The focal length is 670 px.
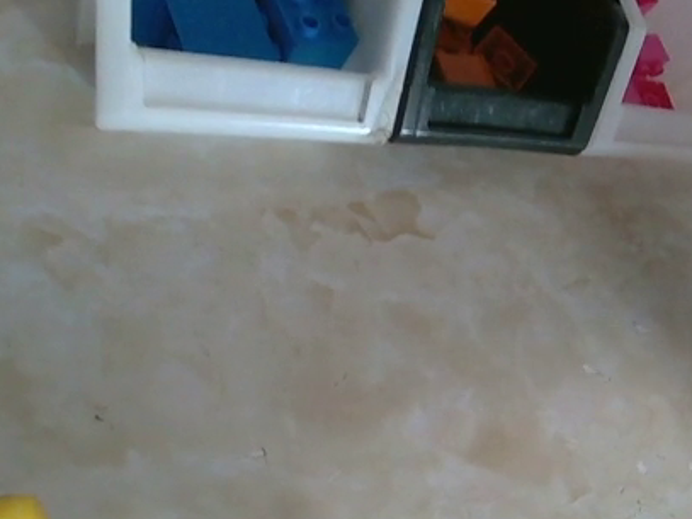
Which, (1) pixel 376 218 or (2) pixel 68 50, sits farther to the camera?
(1) pixel 376 218

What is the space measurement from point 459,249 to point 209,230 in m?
0.122

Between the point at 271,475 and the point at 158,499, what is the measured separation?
0.041 m

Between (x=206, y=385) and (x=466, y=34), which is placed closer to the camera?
(x=206, y=385)

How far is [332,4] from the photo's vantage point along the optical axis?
11.61 inches

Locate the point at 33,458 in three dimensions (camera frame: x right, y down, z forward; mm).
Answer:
(-100, 64, 216)

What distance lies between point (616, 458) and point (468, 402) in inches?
3.48

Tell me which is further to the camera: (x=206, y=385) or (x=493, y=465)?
(x=493, y=465)

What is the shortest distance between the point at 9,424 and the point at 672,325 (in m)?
0.335

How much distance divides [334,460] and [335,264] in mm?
84

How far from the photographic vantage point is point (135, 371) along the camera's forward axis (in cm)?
24.0

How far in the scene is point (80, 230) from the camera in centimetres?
25.2

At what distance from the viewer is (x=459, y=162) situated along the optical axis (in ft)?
1.149

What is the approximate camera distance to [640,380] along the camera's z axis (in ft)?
1.133

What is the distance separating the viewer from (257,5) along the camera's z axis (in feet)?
0.940

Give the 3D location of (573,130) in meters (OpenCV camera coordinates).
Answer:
(0.117, -0.066, 0.342)

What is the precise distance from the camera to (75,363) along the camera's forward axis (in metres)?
0.233

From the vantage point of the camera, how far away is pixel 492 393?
302 mm

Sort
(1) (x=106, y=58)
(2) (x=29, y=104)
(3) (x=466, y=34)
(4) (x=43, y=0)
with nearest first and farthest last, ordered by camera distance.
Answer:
(1) (x=106, y=58) → (2) (x=29, y=104) → (4) (x=43, y=0) → (3) (x=466, y=34)

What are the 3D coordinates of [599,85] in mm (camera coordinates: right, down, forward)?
(128, -87, 334)

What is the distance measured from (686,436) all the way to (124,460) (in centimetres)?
28.3

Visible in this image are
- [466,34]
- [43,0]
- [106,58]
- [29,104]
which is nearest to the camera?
[106,58]

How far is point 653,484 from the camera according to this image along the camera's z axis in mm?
321
